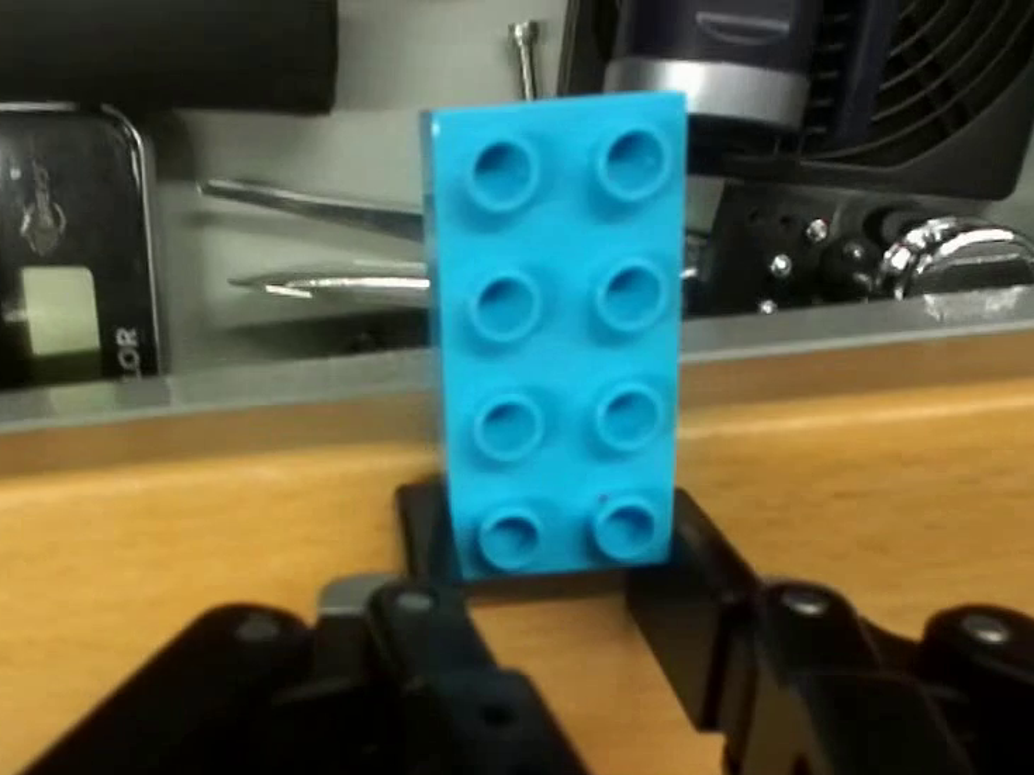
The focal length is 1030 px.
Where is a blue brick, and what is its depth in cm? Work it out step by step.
Location: (567, 339)
Edge pixels: (556, 100), (556, 573)
Span in the image = 573 - 100 = 473 px
Real span ≈ 6.5 cm
Distance = focal length · real span / span in the image = 1030 · 6.5 / 473 = 14.2 cm
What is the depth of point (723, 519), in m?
0.18
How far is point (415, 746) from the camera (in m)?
0.10
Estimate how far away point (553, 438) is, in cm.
14.7
